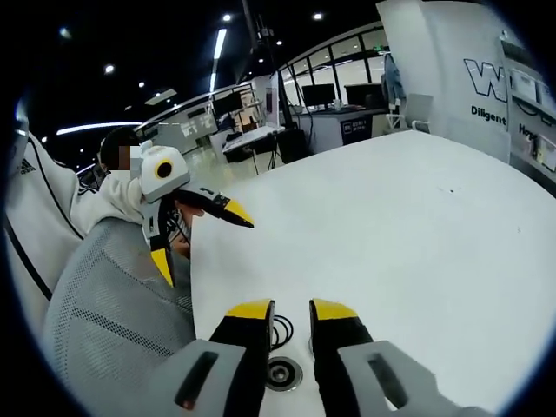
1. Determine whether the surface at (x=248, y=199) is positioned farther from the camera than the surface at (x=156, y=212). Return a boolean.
True
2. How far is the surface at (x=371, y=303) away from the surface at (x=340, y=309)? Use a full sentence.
The segment joining the surface at (x=371, y=303) and the surface at (x=340, y=309) has a length of 0.149 meters.
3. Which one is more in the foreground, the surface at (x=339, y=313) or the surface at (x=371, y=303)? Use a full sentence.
Between the surface at (x=371, y=303) and the surface at (x=339, y=313), the nearer to the camera turns out to be the surface at (x=339, y=313).
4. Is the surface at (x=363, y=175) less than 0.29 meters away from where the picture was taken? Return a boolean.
False
